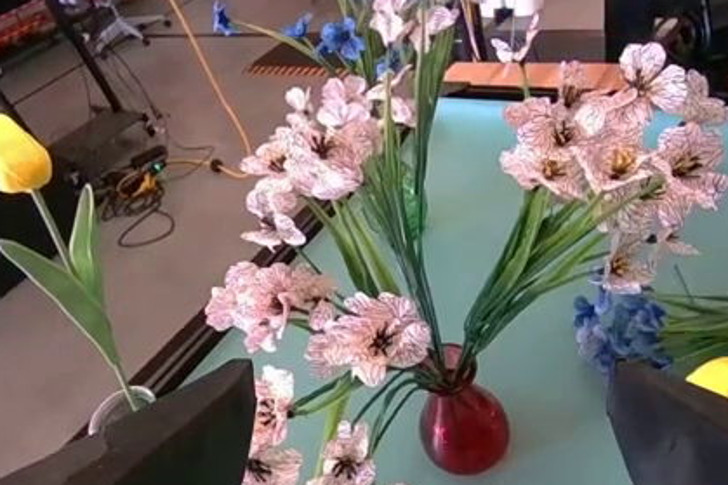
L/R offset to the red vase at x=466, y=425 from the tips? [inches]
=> Best guess: 1.9 in right.
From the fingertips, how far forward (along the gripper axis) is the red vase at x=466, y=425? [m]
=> It's 0.249 m.
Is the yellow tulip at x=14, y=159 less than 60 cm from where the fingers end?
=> yes
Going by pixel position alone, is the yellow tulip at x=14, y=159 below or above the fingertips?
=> In the picture, the yellow tulip at x=14, y=159 is above the fingertips.
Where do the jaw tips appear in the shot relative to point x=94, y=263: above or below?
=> The jaw tips appear below point x=94, y=263 in the shot.
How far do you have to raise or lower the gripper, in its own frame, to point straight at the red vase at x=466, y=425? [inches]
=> You'd move 7.0 in down.
